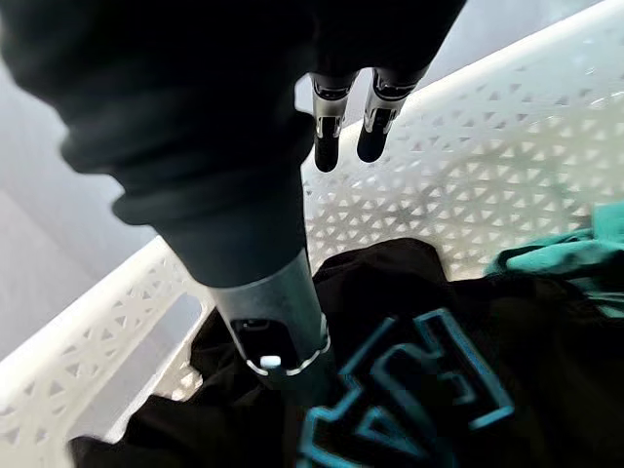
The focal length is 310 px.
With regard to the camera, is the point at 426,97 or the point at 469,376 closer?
the point at 469,376

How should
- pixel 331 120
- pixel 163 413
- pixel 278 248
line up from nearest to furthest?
pixel 278 248 < pixel 163 413 < pixel 331 120

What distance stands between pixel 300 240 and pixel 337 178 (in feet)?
0.599

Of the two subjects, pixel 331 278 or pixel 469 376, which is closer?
pixel 469 376

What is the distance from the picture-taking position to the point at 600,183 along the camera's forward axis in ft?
0.719

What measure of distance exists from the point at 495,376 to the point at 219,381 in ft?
0.403

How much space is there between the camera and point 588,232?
0.213m

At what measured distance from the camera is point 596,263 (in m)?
0.169

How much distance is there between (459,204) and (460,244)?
32 mm

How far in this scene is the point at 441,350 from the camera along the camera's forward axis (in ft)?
0.460

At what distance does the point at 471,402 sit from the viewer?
12.7 cm

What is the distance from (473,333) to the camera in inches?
5.62

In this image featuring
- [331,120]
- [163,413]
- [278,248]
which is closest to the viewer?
[278,248]

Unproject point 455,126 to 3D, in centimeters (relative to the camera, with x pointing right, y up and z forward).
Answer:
(11.0, 8.5, 21.6)

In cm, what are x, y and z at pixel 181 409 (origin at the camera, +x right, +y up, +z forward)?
(-4.8, -6.7, 12.7)

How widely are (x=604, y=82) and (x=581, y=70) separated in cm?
1.7

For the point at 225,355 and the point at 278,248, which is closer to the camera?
the point at 278,248

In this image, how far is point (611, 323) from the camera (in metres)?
0.141

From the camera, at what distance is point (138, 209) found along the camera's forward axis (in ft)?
0.205

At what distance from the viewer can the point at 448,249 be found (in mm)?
248

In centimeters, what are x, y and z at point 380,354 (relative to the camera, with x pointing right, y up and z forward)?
(3.8, -4.9, 14.1)

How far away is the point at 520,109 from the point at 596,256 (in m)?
0.104
